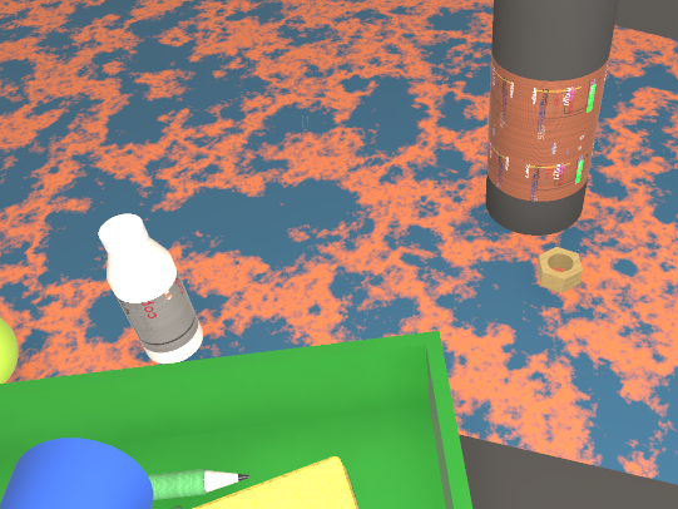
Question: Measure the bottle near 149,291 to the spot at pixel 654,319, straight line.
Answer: 38.1 cm

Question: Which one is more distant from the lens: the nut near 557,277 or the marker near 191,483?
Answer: the nut

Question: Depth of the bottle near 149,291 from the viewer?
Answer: 50.5 cm

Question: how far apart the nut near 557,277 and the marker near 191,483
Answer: 31.5 cm

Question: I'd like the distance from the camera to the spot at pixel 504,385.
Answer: 50.8 cm

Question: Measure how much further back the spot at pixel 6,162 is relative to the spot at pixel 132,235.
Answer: 30.1 cm

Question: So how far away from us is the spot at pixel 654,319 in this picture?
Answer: 53.3 cm

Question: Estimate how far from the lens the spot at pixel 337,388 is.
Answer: 47.9 cm

